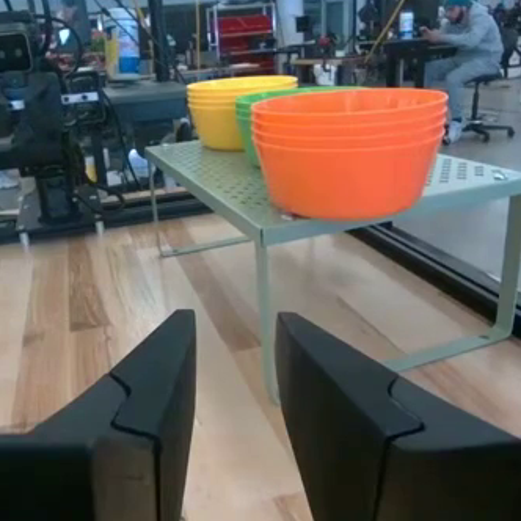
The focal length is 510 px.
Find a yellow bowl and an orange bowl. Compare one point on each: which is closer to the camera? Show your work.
Yellow bowl: at (214, 121), depth ≈ 52.8 cm
Orange bowl: at (361, 184), depth ≈ 29.0 cm
Comparison: 29.0 < 52.8
Answer: orange bowl
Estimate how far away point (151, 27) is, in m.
1.624
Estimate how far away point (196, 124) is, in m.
0.552
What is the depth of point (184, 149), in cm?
56.5
